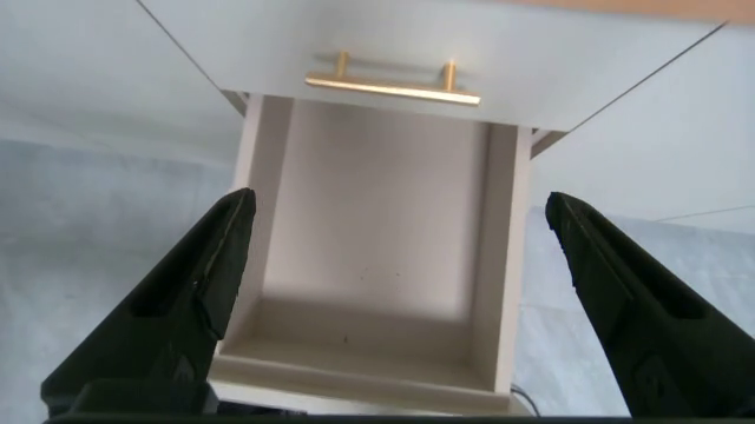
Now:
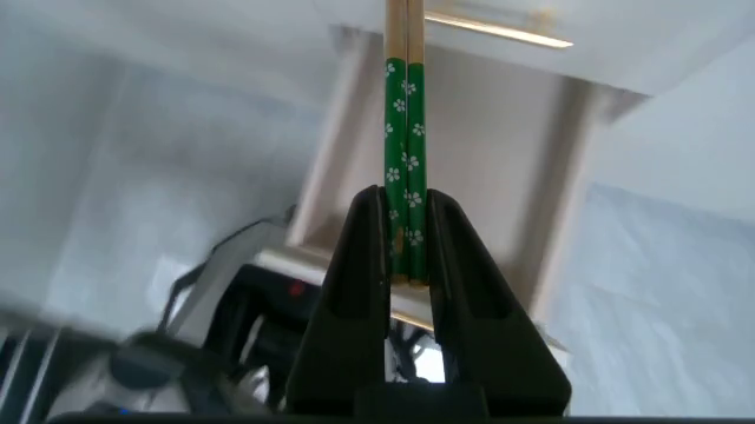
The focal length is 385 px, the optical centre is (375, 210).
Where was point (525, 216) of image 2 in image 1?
[469, 265]
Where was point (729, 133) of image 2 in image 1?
[648, 158]
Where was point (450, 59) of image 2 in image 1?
[363, 109]
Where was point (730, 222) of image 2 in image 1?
[653, 223]
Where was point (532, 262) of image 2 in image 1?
[485, 319]
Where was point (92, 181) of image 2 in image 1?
out of view
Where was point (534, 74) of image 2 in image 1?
[453, 116]
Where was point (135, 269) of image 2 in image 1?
[34, 383]
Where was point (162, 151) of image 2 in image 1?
[54, 237]
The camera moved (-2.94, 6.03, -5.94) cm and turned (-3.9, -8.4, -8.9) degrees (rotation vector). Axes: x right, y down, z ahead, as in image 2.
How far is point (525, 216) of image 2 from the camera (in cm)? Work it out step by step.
Match in image 1: (469, 265)
Lens distortion: small
Corrected for the turn = (469, 265) rotated by (3.9, 8.4, 8.9) degrees = (522, 259)
Parallax in y = 259 - 216 = 43 px
Pixels from centre = 259 - 210 = 49 px
Depth = (focal length · move down - pixels from centre · move ahead) / parallax = (385 · 6.03 - 49 · (-5.94)) / 43 = (2321.55 - (-291.06)) / 43 = 2612.61 / 43 = 60.8 cm
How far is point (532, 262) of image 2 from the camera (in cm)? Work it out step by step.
Match in image 1: (485, 319)
Lens distortion: small
Corrected for the turn = (485, 319) rotated by (3.9, 8.4, 8.9) degrees = (529, 317)
Parallax in y = 317 - 262 = 55 px
Pixels from centre = 317 - 210 = 107 px
Depth = (focal length · move down - pixels from centre · move ahead) / parallax = (385 · 6.03 - 107 · (-5.94)) / 55 = (2321.55 - (-635.58)) / 55 = 2957.13 / 55 = 53.8 cm
